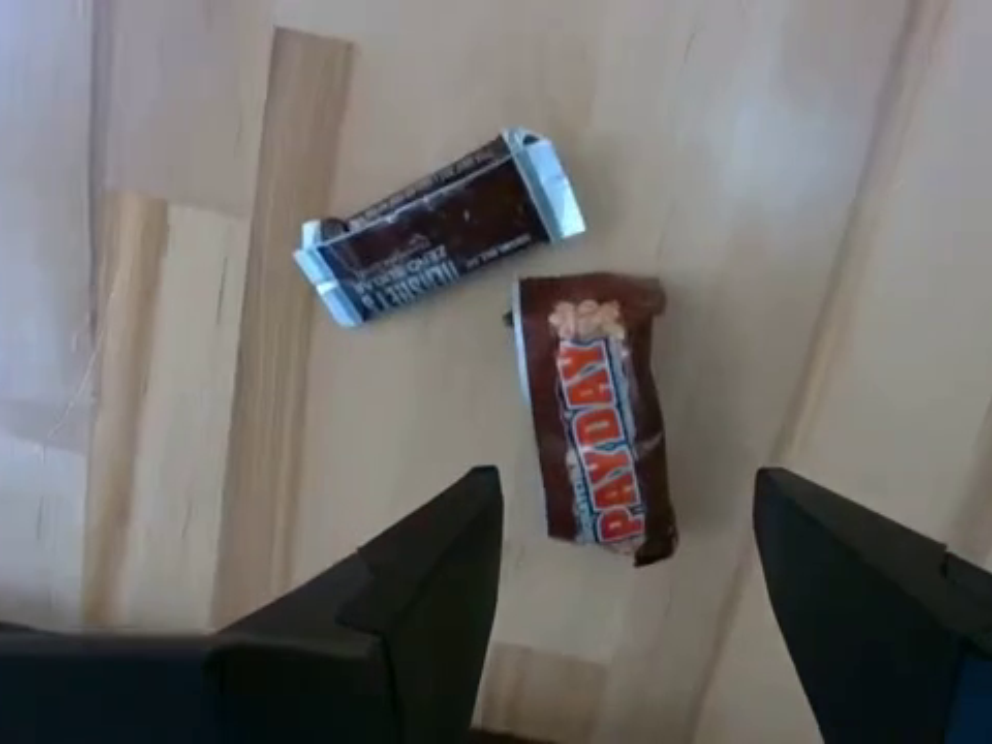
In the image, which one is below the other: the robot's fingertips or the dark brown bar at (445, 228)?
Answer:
The robot's fingertips.
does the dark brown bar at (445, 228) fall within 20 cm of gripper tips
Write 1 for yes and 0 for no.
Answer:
1
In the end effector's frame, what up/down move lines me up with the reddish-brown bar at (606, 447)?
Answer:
Down: 0.8 in.
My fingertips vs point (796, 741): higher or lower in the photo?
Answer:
Higher.
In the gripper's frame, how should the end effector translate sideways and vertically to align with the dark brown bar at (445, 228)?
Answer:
Left: 1.7 in; up: 1.3 in.
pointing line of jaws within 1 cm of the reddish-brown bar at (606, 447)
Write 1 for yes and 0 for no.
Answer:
0
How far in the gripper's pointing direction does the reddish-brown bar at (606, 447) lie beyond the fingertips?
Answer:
Approximately 2.4 in.
